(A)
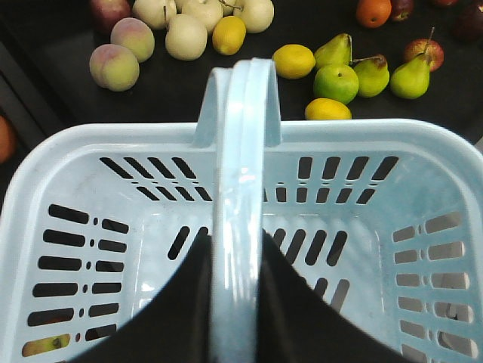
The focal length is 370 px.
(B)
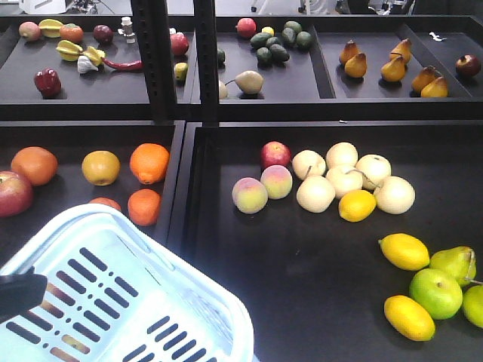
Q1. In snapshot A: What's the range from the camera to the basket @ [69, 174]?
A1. Approx. 0.241 metres.

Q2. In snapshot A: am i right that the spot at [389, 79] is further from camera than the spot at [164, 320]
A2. Yes.

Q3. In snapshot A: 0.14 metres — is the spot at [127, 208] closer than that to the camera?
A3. No.

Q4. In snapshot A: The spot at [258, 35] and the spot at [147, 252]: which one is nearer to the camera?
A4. The spot at [147, 252].

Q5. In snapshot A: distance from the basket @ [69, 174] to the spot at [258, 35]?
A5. Approx. 0.638 metres.

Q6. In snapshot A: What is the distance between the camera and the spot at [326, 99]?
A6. Approx. 0.649 metres.

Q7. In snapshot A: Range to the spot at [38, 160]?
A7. Approx. 0.225 metres.

